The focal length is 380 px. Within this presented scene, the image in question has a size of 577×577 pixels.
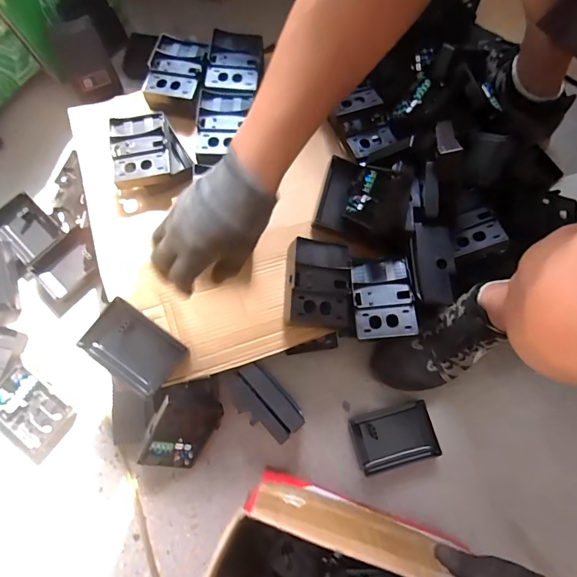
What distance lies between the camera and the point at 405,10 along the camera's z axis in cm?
29.3

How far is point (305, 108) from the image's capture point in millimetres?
327

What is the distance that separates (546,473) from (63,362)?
803mm

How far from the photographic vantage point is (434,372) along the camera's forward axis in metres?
0.591

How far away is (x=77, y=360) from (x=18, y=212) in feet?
0.984

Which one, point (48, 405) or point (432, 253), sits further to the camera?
point (48, 405)

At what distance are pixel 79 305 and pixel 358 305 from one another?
1.561 feet

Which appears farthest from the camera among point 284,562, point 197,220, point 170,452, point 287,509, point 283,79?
point 170,452

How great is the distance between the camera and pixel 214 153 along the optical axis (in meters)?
0.586

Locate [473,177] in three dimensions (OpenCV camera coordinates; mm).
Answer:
(299, -179, 611)

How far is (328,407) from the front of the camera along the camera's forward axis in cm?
63.5

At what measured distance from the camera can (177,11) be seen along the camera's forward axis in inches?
32.92

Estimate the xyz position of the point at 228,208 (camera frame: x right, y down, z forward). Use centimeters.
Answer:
(-5.5, -7.4, 35.2)

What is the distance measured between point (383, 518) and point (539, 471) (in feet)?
0.966

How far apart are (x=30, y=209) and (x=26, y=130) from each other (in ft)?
0.589

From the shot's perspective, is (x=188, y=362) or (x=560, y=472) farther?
(x=560, y=472)

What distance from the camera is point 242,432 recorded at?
24.00 inches

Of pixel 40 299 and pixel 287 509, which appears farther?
pixel 40 299

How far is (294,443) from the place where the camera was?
24.65 inches

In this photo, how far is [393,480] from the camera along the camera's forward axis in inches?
24.19

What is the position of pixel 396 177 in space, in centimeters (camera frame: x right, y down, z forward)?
(16.1, -16.6, 56.7)

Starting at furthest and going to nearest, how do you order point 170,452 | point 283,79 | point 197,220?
point 170,452 > point 197,220 > point 283,79

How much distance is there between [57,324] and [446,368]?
0.644 metres
